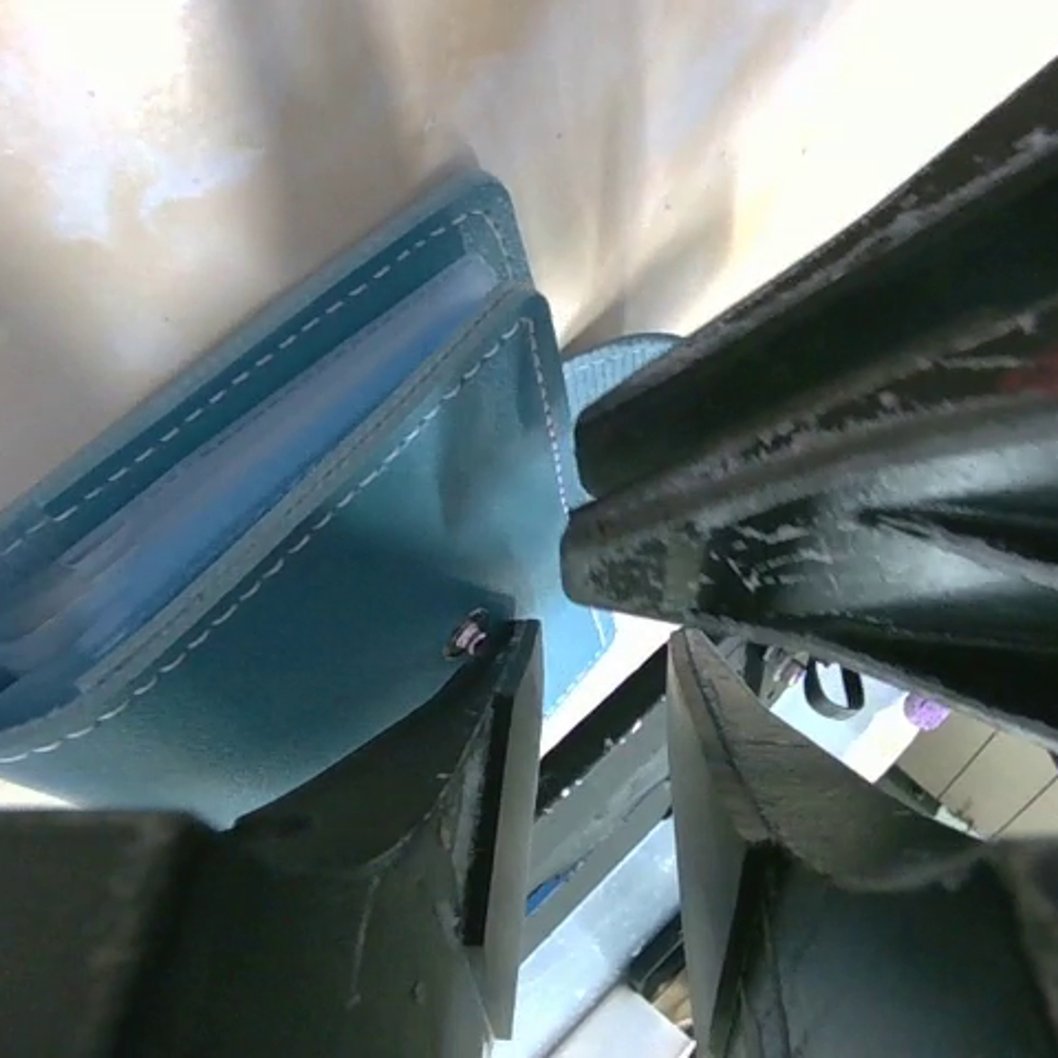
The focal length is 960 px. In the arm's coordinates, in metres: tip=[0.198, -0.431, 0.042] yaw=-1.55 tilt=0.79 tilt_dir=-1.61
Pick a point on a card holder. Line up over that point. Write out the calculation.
Card holder: at (173, 638)
Going straight down, the gripper lands at: (486, 558)
Gap right in the picture ≈ -0.050 m
Gap up in the picture ≈ 0.054 m, after correcting for the viewing angle (in raw pixels, the point is below the landing spot)
Picture right, in the arm's axes = (cos(yaw), sin(yaw)) = (cos(-1.55), sin(-1.55)) = (0.021, -1.000)
Picture up, in the arm's axes = (-sin(yaw), cos(yaw)) = (1.000, 0.021)
Move = gap right · picture right + gap up · picture up = -0.050 · (0.021, -1.000) + 0.054 · (1.000, 0.021) = (0.053, 0.051) m
Goal = tip + move = (0.198, -0.431) + (0.053, 0.051) = (0.251, -0.380) m
Distance to move = √(0.053² + 0.051²) = 0.074 m
Already lined up (within 0.02 m)? 0.074 ≥ 0.02, so no
